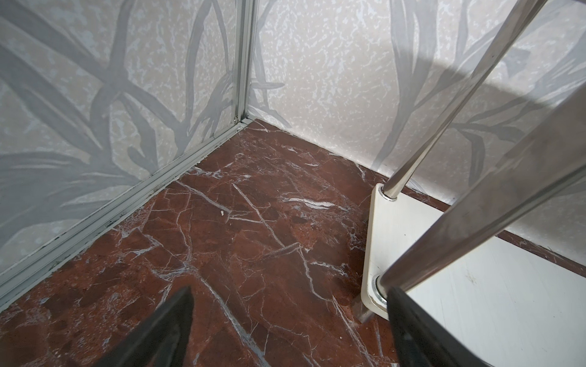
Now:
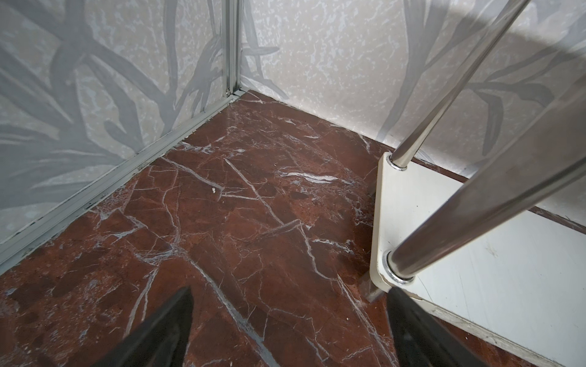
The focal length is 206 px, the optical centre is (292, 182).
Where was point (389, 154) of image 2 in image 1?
[381, 185]
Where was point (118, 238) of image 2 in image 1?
[137, 254]
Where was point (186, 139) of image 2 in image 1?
[198, 165]
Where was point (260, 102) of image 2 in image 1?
[265, 130]
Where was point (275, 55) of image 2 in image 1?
[280, 89]
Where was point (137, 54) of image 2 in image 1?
[161, 90]
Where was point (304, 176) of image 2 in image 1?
[304, 202]
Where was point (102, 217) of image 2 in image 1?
[123, 235]
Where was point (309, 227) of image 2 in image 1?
[307, 251]
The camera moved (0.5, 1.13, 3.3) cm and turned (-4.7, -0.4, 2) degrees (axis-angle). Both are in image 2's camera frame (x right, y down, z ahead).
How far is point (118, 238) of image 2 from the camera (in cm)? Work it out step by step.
Same point in image 1: (137, 254)
Lens distortion: small
Corrected for the turn = (137, 254) rotated by (4.7, 0.4, -2) degrees = (145, 240)
Disparity in x = 145 − 118 = 27 px
Pixels from centre = 145 − 292 = -147 px
Depth = (focal length × move right − pixels from centre × move ahead) ÷ disparity = (206 × 0.5 − (-147) × 3.3) ÷ 27 = (103 − (-485.1)) ÷ 27 = 588.1 ÷ 27 = 21.8 cm
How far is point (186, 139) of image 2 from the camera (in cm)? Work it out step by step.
Same point in image 1: (198, 165)
Lens distortion: small
Corrected for the turn = (198, 165) rotated by (4.7, 0.4, -2) degrees = (198, 151)
Disparity in x = 198 − 186 = 12 px
Pixels from centre = 198 − 292 = -94 px
Depth = (focal length × move right − pixels from centre × move ahead) ÷ disparity = (206 × 0.5 − (-94) × 3.3) ÷ 12 = (103 − (-310.2)) ÷ 12 = 413.2 ÷ 12 = 34.4 cm
